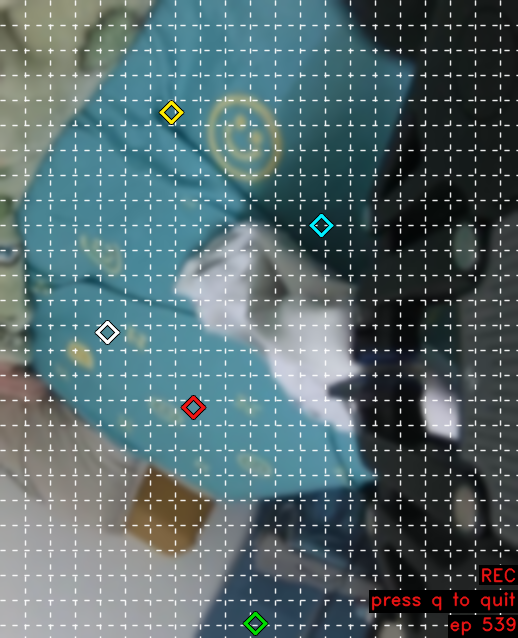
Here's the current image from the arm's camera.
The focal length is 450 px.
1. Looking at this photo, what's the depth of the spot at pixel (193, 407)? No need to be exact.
77cm.
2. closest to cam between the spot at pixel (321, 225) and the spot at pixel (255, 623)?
The spot at pixel (321, 225).
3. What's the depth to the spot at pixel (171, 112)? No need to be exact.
37cm.
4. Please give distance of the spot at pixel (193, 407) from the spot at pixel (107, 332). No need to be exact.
20cm.
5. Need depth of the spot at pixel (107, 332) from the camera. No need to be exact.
72cm.
